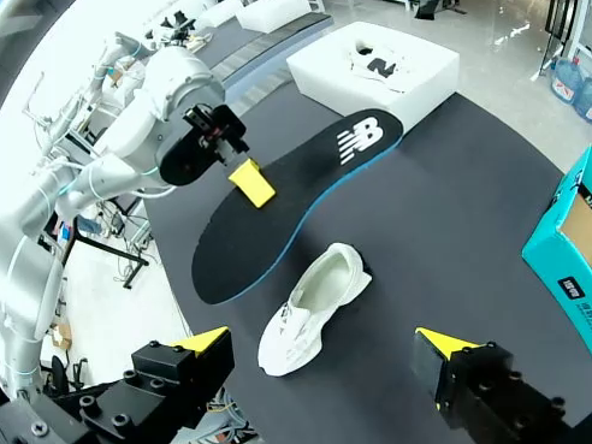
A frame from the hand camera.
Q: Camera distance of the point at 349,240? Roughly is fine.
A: Roughly 51 cm from the viewpoint.
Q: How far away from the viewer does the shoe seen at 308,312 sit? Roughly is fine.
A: It's 35 cm away.
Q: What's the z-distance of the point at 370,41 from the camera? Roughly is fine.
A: Looks like 63 cm.
